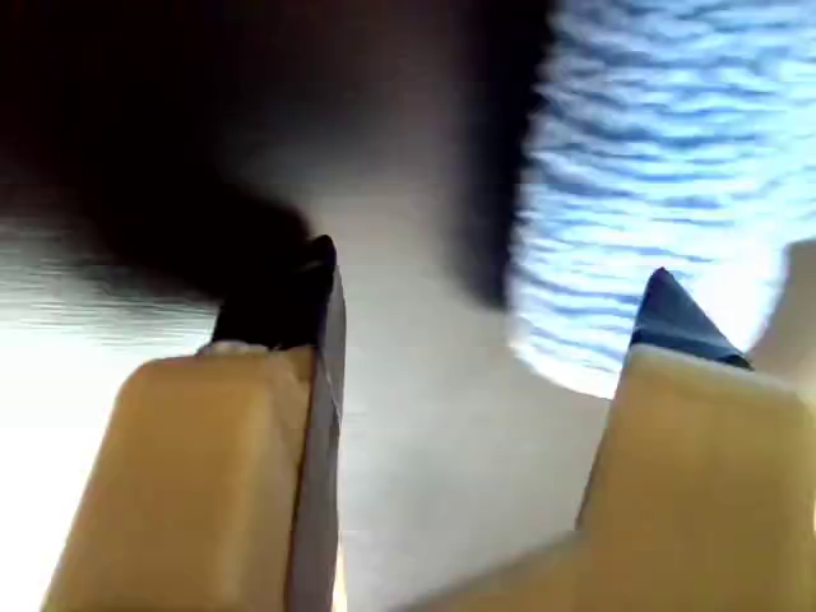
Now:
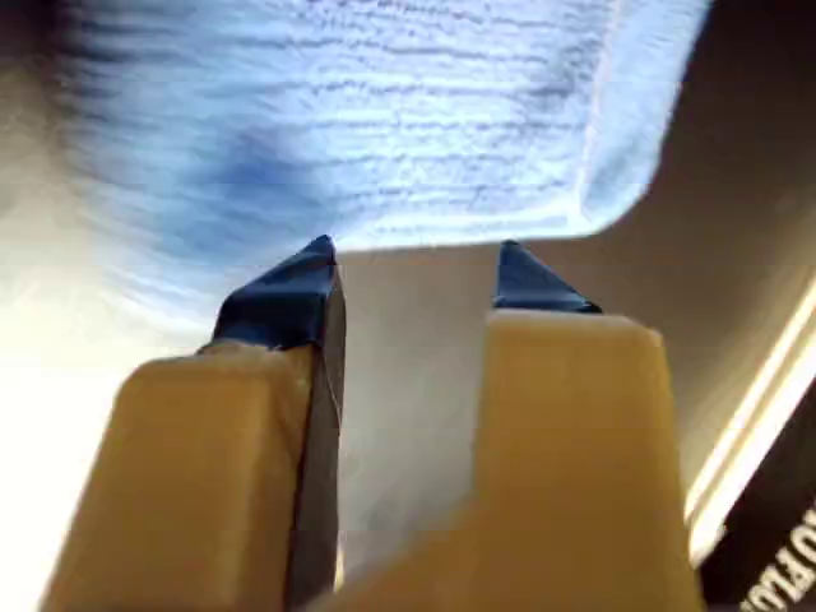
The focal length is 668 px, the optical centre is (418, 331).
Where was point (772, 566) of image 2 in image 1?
out of view
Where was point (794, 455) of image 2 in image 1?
out of view
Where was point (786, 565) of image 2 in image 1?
out of view
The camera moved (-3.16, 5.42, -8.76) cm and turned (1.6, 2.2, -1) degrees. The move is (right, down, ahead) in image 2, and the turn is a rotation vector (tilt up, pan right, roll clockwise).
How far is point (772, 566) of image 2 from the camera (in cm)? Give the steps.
In image 1: out of view, so can't triangulate
Depth by eye ≈ 55.4 cm
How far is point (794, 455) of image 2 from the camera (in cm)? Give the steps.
In image 1: out of view, so can't triangulate
Depth by eye ≈ 52.0 cm
